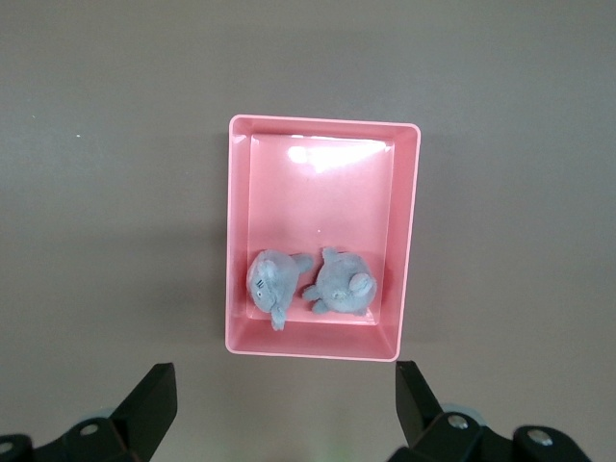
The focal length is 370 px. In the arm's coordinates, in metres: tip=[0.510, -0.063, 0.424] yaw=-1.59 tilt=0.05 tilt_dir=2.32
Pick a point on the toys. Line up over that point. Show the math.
Toys: at (272, 278)
Where the gripper would land: (310, 229)
Gap right in the image ≈ -0.051 m
Gap up in the image ≈ -0.058 m
Image right, in the arm's axes = (cos(yaw), sin(yaw)) = (cos(-1.59), sin(-1.59)) = (-0.019, -1.000)
Image up, in the arm's axes = (-sin(yaw), cos(yaw)) = (1.000, -0.019)
Move = gap right × image right + gap up × image up = -0.051 × (-0.019, -1.000) + (-0.058) × (1.000, -0.019) = (-0.057, 0.052) m
New position = tip + move = (0.510, -0.063) + (-0.057, 0.052) = (0.453, -0.011) m
Distance to move = √((-0.057)² + 0.052²) = 0.077 m
Lined up before the move (within 0.02 m)? 0.077 ≥ 0.02, so no
